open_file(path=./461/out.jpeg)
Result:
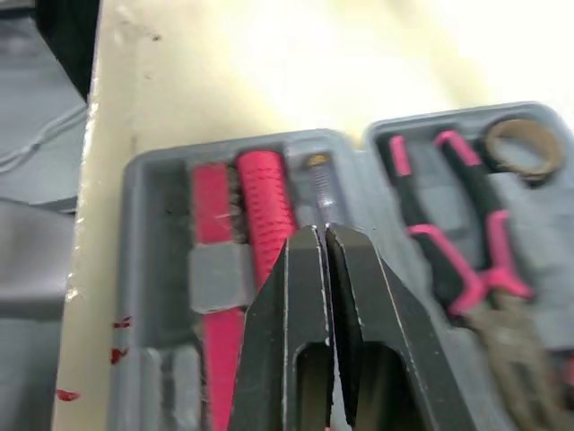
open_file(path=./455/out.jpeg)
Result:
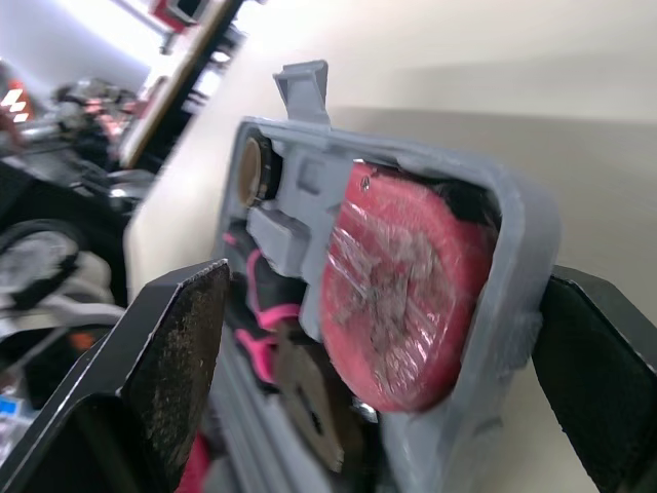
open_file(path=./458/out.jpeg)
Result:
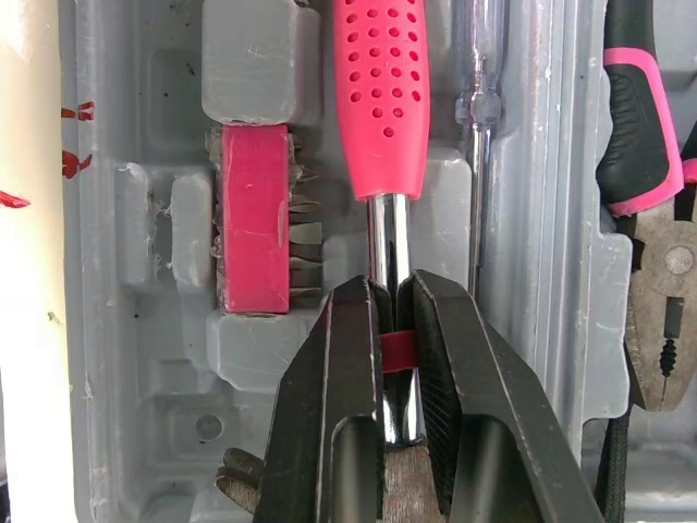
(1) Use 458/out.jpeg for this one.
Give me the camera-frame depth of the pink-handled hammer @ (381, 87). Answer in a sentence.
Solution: The depth of the pink-handled hammer @ (381, 87) is 0.093 m.
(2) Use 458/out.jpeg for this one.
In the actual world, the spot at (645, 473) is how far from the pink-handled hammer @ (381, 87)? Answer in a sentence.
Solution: In the real scene, the spot at (645, 473) and the pink-handled hammer @ (381, 87) are separated by 0.135 m, point to point.
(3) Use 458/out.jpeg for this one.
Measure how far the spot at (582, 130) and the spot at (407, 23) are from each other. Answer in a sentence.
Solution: distance from the spot at (582, 130) to the spot at (407, 23) is roughly 0.053 m
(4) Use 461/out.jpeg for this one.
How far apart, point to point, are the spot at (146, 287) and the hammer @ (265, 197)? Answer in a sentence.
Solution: The direct distance between the spot at (146, 287) and the hammer @ (265, 197) works out to 0.068 m.
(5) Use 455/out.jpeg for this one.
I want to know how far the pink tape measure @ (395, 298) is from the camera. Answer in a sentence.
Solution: The camera sees the pink tape measure @ (395, 298) at a depth of 0.093 m.
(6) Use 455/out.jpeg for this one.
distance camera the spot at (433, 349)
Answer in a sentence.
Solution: The distance from the camera to the spot at (433, 349) is 0.080 m.
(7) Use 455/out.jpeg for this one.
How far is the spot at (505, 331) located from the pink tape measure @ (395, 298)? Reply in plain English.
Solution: Straight-line distance, the spot at (505, 331) to the pink tape measure @ (395, 298): 0.026 m.
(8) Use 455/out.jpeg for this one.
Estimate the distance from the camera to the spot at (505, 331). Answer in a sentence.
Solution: The spot at (505, 331) appears at a camera distance of 0.073 m.
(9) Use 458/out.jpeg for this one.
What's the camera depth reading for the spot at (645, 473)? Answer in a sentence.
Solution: From where the picture was taken, the spot at (645, 473) is about 0.127 m away.
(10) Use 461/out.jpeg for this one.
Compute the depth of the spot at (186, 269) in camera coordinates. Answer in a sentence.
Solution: The distance between the lens and the spot at (186, 269) is 0.164 m.
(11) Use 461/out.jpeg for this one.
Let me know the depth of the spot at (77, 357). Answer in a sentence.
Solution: The spot at (77, 357) lies at roughly 0.156 m from the camera.
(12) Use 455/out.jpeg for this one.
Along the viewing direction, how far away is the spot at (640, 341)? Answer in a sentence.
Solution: The depth at the spot at (640, 341) is 0.061 m.
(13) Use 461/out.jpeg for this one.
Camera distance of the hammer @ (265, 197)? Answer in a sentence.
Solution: The z-distance from the camera to the hammer @ (265, 197) is 0.170 m.
